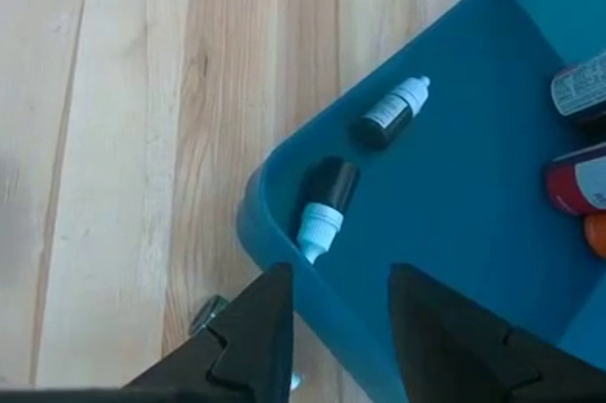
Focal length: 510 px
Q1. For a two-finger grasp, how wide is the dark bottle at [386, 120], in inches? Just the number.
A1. 0.7

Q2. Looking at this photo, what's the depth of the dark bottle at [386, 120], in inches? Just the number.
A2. 9.1

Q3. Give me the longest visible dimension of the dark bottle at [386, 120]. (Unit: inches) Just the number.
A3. 1.9

